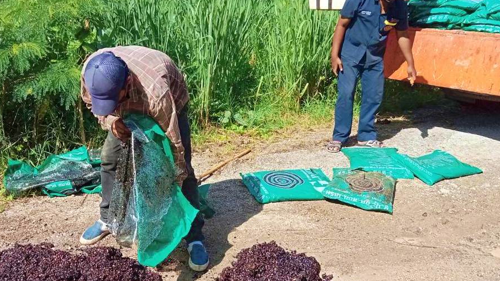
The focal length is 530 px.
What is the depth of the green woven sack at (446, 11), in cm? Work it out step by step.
Opposite edges: (429, 11), (467, 12)
Physical span ≈ 38.1 cm
Span in pixels = √((467 - 429)² + (12 - 11)²) = 38 px
Distance from the camera = focal length × physical span / span in pixels = 530 × 38.1 / 38 = 531.4 cm
